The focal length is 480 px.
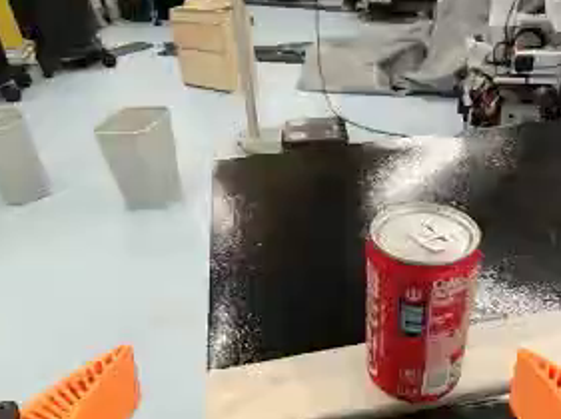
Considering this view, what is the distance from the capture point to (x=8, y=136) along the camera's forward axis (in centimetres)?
229.4

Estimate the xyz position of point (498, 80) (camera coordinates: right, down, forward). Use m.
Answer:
(1.048, -0.617, 2.261)

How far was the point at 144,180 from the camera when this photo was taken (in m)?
2.214

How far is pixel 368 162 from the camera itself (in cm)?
57.1

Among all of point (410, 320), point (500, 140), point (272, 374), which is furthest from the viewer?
point (500, 140)

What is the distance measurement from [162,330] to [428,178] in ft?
4.066

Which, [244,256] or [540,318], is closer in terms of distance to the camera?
[540,318]

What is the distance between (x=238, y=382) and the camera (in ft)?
1.010

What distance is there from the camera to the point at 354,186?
0.519 metres

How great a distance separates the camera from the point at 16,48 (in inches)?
195.16

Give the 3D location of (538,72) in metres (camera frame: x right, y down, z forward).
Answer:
(1.196, -0.634, 2.165)

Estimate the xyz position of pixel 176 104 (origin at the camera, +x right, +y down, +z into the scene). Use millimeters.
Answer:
(-758, -769, 3741)

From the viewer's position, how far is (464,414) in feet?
0.858

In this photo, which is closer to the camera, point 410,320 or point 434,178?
point 410,320

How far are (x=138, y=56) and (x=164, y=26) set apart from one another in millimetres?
1573

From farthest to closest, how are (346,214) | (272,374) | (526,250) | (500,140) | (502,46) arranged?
(502,46), (500,140), (346,214), (526,250), (272,374)

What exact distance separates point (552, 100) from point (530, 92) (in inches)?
4.31

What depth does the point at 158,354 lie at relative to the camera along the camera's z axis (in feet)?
4.765

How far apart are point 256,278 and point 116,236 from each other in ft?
6.009

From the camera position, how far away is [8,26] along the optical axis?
15.913 ft

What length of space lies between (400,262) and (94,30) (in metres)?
5.354

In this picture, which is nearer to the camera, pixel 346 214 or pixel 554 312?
pixel 554 312

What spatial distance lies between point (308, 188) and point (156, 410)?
39.06 inches
